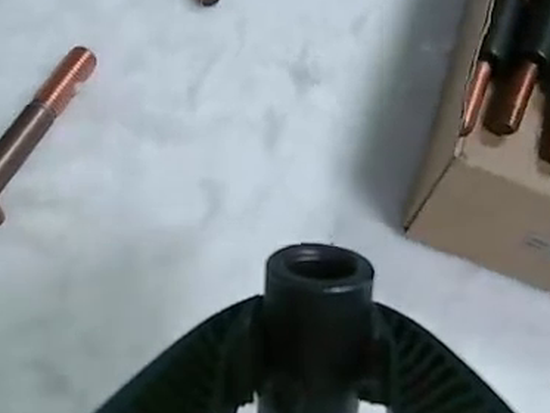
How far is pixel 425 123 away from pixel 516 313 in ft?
0.264

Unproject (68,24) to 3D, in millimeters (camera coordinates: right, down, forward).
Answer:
(-75, -67, 259)

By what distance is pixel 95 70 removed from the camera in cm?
25.0

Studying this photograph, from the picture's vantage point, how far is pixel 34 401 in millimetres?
194

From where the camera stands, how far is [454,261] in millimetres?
228

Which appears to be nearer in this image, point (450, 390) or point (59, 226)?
point (450, 390)

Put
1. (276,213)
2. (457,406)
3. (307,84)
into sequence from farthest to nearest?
1. (307,84)
2. (276,213)
3. (457,406)

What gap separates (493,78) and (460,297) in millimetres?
89

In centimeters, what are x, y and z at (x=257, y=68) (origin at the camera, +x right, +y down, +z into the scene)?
(-0.7, -5.3, 25.8)

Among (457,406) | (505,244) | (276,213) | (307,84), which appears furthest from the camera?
(307,84)

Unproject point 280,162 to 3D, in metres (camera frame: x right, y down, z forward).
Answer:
(0.002, -0.016, 0.239)

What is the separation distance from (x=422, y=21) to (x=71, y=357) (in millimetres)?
188

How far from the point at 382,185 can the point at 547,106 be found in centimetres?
7.6

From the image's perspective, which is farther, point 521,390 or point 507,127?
point 507,127

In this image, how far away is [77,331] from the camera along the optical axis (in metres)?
0.205

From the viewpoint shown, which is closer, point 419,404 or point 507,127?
point 419,404

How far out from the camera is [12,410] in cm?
19.3

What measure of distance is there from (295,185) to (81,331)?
3.30 inches

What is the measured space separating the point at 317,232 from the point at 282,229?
0.040 ft

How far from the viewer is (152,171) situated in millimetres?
233

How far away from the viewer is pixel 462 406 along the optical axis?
9.8cm

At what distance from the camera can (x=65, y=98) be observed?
236mm

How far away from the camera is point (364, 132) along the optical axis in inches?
9.80
